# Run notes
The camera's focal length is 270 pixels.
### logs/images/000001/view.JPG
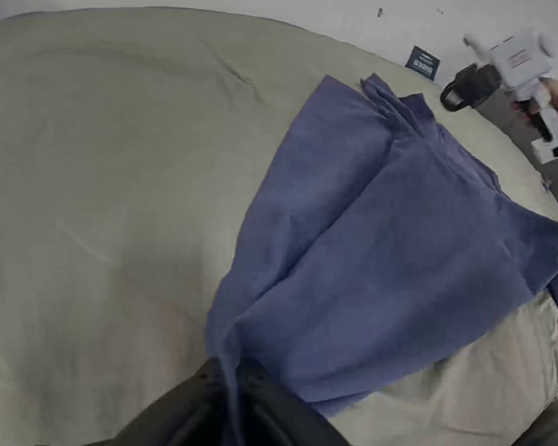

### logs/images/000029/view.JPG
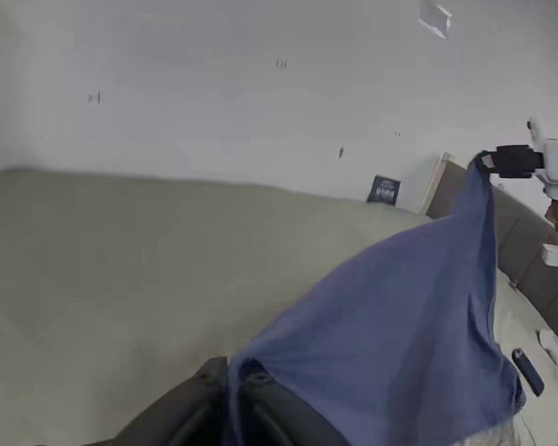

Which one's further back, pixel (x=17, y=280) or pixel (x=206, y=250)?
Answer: pixel (x=206, y=250)
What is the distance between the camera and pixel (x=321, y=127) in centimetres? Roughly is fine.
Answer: 106
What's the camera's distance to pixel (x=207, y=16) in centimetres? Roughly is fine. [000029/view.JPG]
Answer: 74
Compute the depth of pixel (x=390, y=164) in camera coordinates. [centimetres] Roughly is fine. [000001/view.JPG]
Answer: 27
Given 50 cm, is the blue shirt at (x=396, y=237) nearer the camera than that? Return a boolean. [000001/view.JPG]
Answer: True
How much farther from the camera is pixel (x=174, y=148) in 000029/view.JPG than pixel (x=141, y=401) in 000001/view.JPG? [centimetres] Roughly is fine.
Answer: 83
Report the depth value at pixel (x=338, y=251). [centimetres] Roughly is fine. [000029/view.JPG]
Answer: 72
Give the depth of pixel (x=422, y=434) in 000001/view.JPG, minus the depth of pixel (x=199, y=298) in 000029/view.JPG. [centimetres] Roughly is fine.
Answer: -31
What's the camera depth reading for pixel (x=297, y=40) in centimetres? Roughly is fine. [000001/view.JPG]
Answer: 62
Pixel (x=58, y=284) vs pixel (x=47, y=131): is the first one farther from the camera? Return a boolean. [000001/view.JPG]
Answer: False
